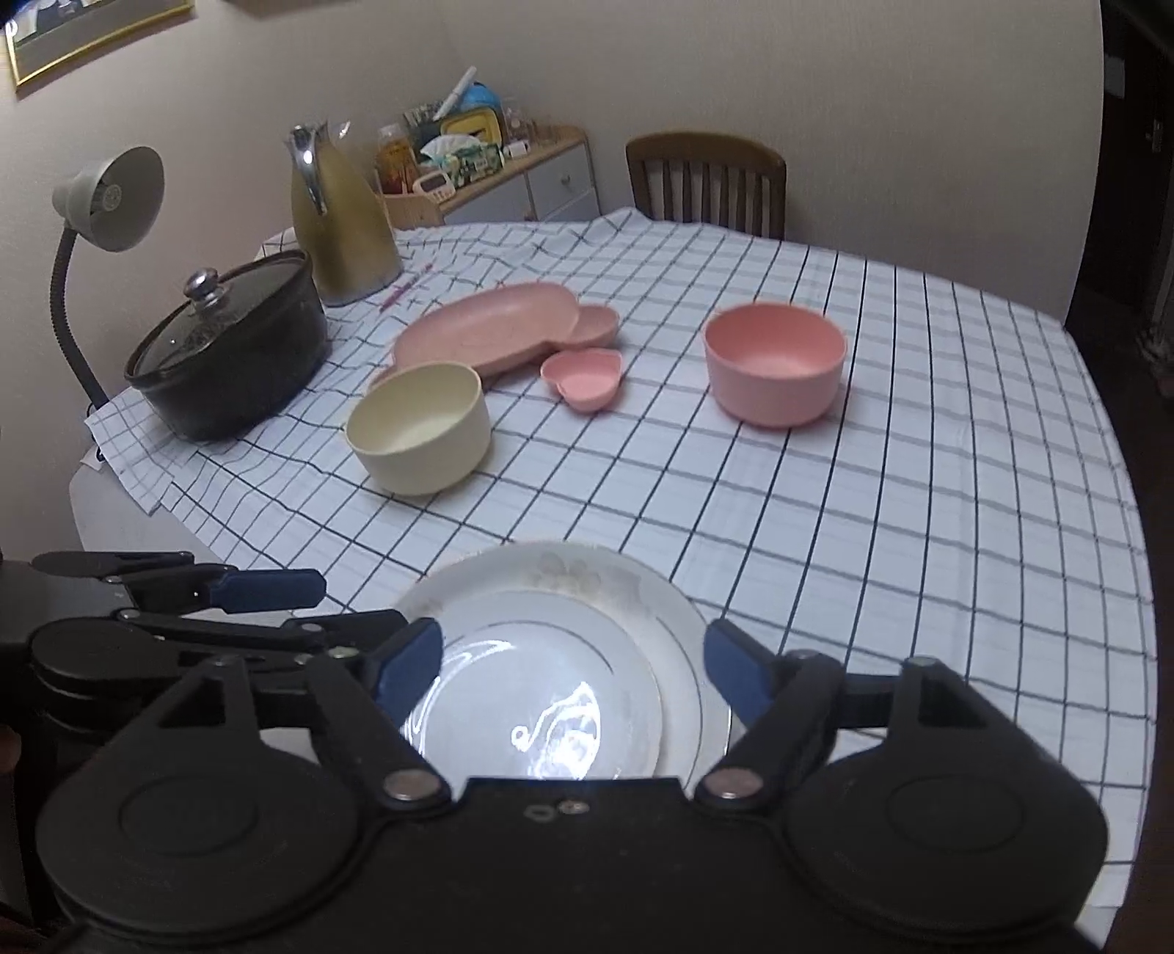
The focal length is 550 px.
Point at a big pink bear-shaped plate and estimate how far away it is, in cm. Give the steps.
Pixel: (492, 330)
Edge pixels: (391, 361), (597, 303)
Apparent size = √((597 − 391)² + (361 − 303)²) = 214 px
Physical size ≈ 21.5 cm
Depth = focal length × physical size / apparent size = 550 × 21.5 / 214 = 55.3 cm
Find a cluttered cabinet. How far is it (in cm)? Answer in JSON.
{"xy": [514, 183], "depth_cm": 105.6}
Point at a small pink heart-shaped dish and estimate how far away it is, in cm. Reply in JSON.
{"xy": [585, 376], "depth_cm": 47.9}
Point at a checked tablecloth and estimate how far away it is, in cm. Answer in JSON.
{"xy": [881, 514], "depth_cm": 33.0}
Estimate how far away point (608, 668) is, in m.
0.287
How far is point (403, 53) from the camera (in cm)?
100.2
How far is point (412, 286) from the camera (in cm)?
72.3
